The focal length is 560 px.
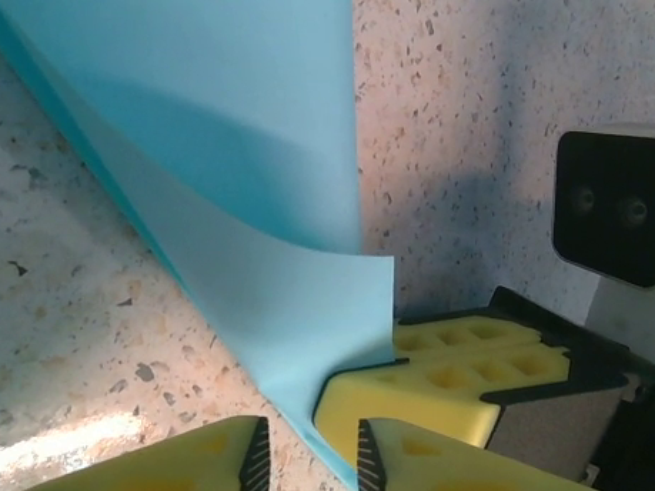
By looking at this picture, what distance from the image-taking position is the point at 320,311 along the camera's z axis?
0.126m

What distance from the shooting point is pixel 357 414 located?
0.425 feet

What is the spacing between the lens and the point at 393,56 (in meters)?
0.154

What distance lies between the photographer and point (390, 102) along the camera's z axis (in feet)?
0.513

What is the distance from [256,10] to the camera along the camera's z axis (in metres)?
0.112

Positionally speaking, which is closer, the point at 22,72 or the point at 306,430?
the point at 22,72

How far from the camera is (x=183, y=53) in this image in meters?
0.102

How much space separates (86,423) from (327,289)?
0.184 ft

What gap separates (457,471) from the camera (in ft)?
0.234

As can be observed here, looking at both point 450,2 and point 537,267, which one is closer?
point 450,2

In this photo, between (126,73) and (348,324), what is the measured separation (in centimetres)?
7.2

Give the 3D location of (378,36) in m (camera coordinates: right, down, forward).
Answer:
(0.014, -0.056, 0.148)

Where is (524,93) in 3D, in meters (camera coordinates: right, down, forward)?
(0.076, -0.059, 0.216)

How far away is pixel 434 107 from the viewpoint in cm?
17.3

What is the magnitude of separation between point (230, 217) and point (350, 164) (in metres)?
0.043

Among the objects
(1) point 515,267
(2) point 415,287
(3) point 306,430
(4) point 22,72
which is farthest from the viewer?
(1) point 515,267

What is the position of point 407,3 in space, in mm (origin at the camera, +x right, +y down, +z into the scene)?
(22, -67, 155)

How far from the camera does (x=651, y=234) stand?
0.146m

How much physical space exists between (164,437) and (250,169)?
0.061 metres

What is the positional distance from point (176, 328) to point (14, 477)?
0.129 feet

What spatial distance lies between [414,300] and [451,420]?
0.066 meters

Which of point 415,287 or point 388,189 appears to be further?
point 415,287

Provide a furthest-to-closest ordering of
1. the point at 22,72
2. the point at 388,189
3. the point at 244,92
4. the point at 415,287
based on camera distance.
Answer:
the point at 415,287, the point at 388,189, the point at 244,92, the point at 22,72
